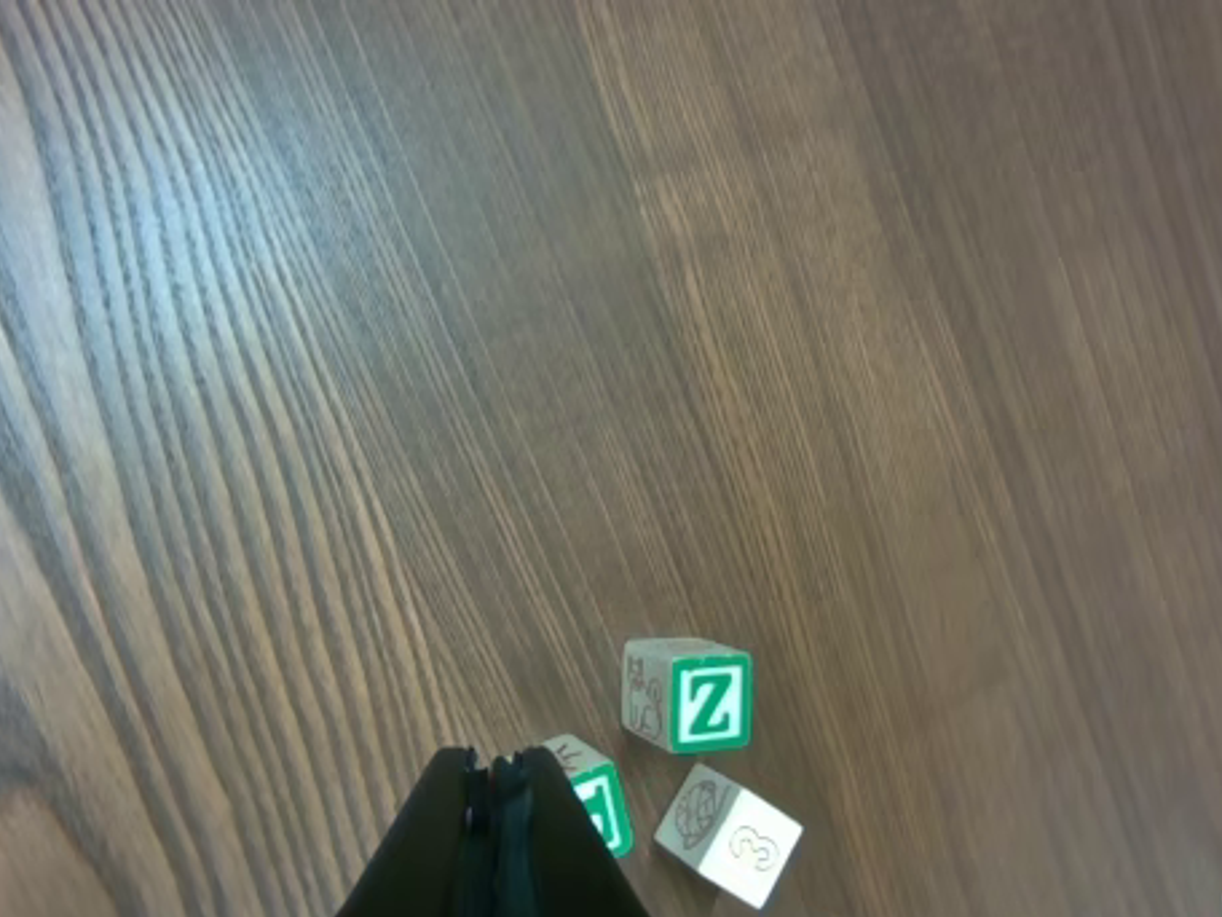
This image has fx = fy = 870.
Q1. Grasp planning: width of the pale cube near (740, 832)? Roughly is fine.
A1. It's about 4 centimetres across.

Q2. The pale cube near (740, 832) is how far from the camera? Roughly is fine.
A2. Its depth is about 28 centimetres.

